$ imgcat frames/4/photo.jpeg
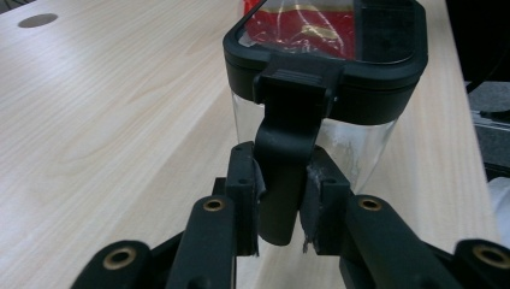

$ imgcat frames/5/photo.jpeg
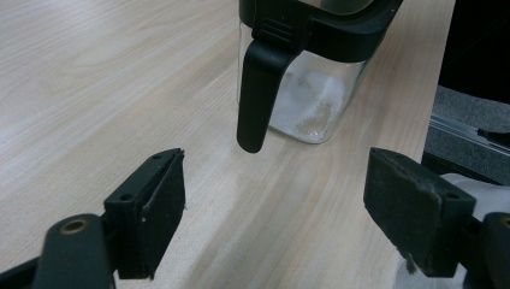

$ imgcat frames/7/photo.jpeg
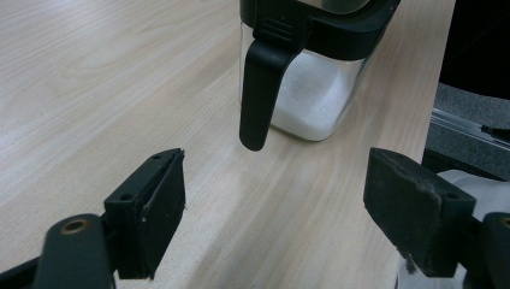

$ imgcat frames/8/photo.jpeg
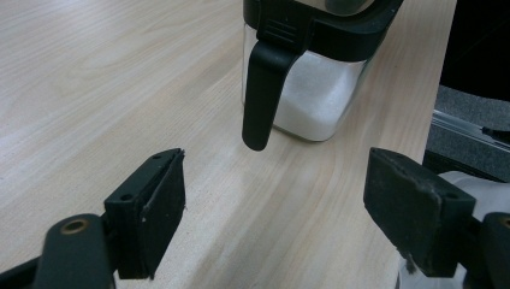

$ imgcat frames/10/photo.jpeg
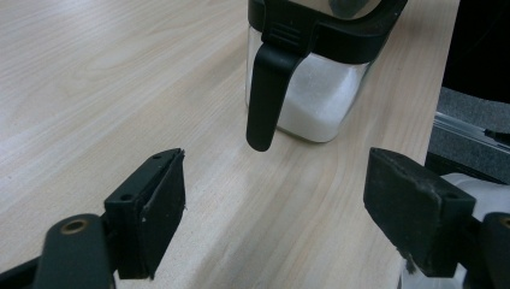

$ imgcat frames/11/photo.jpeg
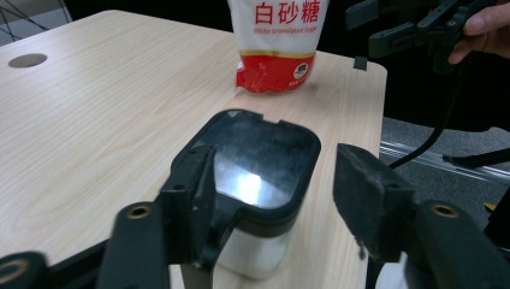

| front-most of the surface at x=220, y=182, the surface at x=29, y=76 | the surface at x=220, y=182 |
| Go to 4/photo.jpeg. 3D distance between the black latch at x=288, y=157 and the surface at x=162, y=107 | 173 mm |
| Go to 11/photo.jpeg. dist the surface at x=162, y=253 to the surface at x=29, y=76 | 450 mm |
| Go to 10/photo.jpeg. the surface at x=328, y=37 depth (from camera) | 119 mm |
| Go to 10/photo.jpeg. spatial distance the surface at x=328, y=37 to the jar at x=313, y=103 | 49 mm |
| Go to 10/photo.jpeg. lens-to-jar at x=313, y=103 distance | 162 mm |
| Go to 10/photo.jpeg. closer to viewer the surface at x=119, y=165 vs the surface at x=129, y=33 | the surface at x=119, y=165 |
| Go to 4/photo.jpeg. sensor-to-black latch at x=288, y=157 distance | 72 mm |
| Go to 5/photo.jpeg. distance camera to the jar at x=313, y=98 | 151 mm |
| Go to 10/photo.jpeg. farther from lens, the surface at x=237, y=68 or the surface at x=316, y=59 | the surface at x=237, y=68 |
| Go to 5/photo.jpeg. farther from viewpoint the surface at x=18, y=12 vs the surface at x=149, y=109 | the surface at x=18, y=12 |
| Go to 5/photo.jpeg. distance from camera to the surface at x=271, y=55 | 112 mm |
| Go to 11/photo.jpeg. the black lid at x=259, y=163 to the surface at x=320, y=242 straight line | 103 mm |
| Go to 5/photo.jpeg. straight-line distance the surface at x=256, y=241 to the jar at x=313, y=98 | 85 mm |
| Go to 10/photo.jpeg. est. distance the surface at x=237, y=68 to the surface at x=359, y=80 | 115 mm |
